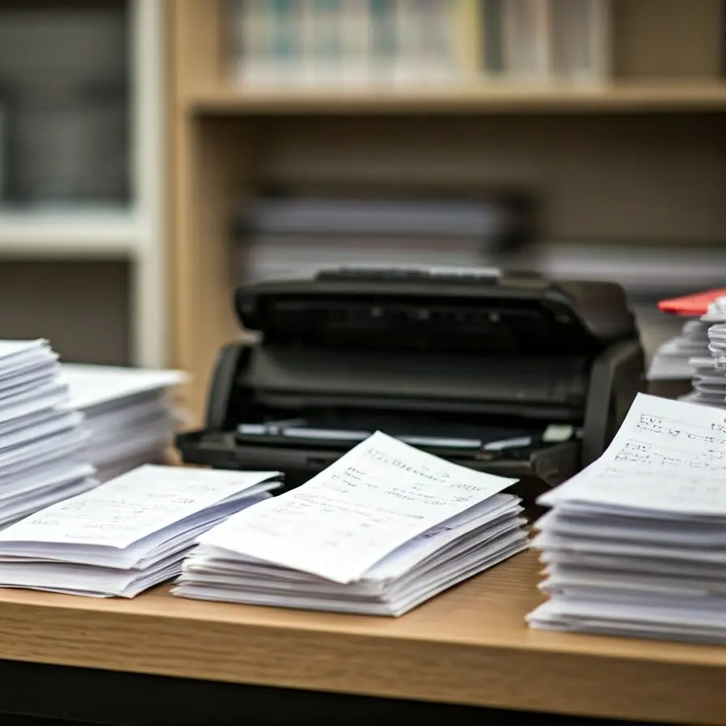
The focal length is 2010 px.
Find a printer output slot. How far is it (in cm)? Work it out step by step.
Position in the image: (404, 429)
Opposite edges: (237, 426), (576, 436)
Apparent size = √((576 - 237)² + (436 - 426)²) = 339 px
Real size ≈ 28.9 cm
Distance from the camera = focal length · real size / apparent size = 2010 · 28.9 / 339 = 171.4 cm
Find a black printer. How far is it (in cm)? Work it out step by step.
Position in the image: (422, 371)
Opposite edges: (211, 384), (642, 363)
Apparent size = √((642 - 211)² + (384 - 363)²) = 432 px
Real size ≈ 37.4 cm
Distance from the camera = focal length · real size / apparent size = 2010 · 37.4 / 432 = 174.0 cm
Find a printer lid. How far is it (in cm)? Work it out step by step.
Position in the image: (437, 311)
Opposite edges: (236, 305), (634, 318)
Apparent size = √((634 - 236)² + (318 - 305)²) = 398 px
Real size ≈ 34.8 cm
Distance from the camera = focal length · real size / apparent size = 2010 · 34.8 / 398 = 175.7 cm
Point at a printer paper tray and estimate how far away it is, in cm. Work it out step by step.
Position in the image: (318, 459)
Opposite edges: (181, 452), (576, 467)
Apparent size = √((576 - 181)² + (467 - 452)²) = 395 px
Real size ≈ 32.8 cm
Distance from the camera = focal length · real size / apparent size = 2010 · 32.8 / 395 = 166.9 cm
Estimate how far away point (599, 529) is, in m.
1.349
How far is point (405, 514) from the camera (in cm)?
145.5
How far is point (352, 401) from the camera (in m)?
1.763
